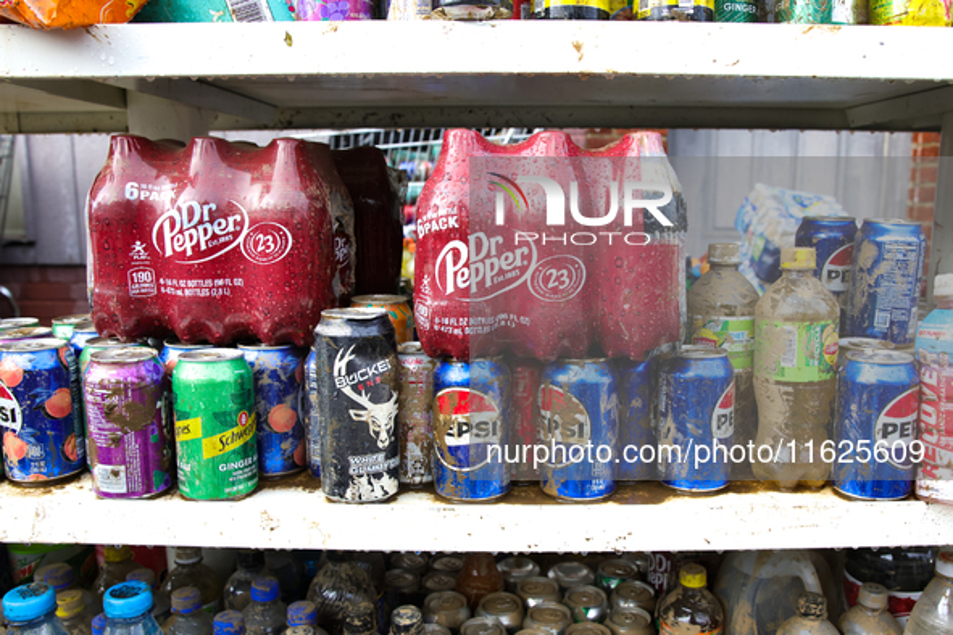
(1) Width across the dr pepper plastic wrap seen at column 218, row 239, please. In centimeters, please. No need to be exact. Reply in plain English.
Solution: Edge to edge, the dr pepper plastic wrap seen at column 218, row 239 spans 18 centimeters.
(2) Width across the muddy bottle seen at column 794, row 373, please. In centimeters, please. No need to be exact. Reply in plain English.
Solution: Edge to edge, the muddy bottle seen at column 794, row 373 spans 7 centimeters.
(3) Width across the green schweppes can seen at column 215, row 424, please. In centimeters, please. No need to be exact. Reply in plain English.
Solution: Edge to edge, the green schweppes can seen at column 215, row 424 spans 7 centimeters.
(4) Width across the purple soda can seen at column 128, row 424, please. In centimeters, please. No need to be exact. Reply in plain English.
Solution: Edge to edge, the purple soda can seen at column 128, row 424 spans 6 centimeters.
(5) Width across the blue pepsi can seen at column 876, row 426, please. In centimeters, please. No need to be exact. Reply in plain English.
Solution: Edge to edge, the blue pepsi can seen at column 876, row 426 spans 7 centimeters.
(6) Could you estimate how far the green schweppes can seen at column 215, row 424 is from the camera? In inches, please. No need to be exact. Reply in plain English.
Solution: Along the camera's viewing axis, the green schweppes can seen at column 215, row 424 is 24 inches out.
